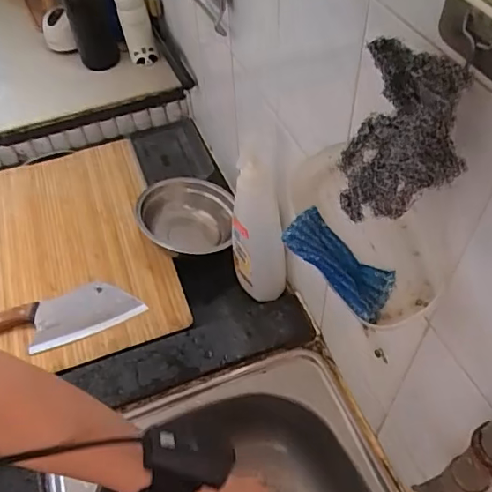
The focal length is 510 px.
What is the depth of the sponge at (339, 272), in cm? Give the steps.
Endpoints: (290, 224), (386, 302)
True size ≈ 9.4 cm
Size in pixels = √((386 - 290)² + (302 - 224)²) = 124 px
Distance from the camera = focal length · true size / size in pixels = 510 · 9.4 / 124 = 38.7 cm
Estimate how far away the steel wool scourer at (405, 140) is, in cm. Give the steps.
Endpoints: (398, 39), (355, 222)
True size ≈ 11.0 cm
Size in pixels = √((398 - 355)² + (222 - 39)²) = 188 px
Distance from the camera = focal length · true size / size in pixels = 510 · 11.0 / 188 = 29.8 cm
